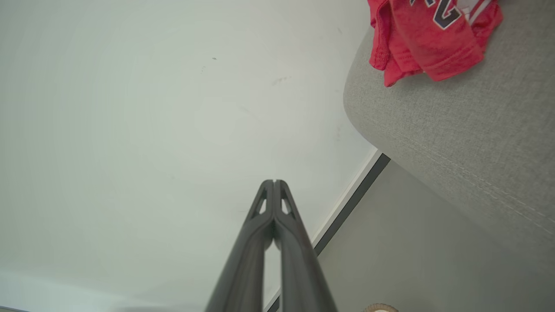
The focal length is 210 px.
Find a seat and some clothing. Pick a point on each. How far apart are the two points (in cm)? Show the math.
Seat: at (468, 129), depth ≈ 17.1 cm
Clothing: at (427, 37), depth ≈ 16.4 cm
Gap in the image plane ≈ 8.4 cm
Depth gap = 17.1 - 16.4 = 0.7 cm
Distance = √(gap in the image plane² + depth gap²) = √(8.4² + 0.7²) = 8.4 cm
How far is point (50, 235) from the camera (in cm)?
69.4
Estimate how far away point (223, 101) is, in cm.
54.8
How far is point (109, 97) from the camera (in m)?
0.518
